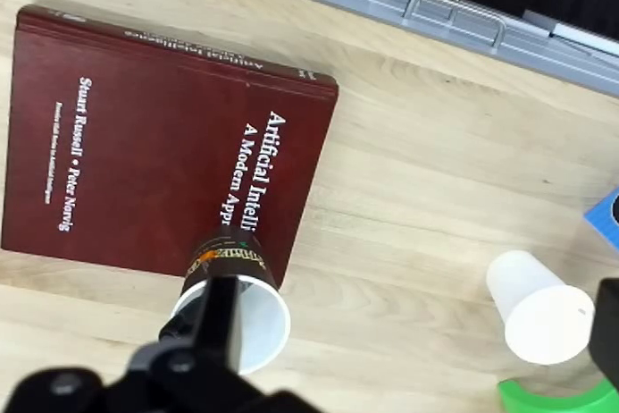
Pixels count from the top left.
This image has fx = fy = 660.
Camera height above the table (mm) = 535
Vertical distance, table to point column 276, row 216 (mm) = 37
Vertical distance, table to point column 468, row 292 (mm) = 0
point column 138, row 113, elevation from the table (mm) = 37
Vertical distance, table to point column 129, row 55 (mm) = 36
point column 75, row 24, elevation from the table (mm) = 28
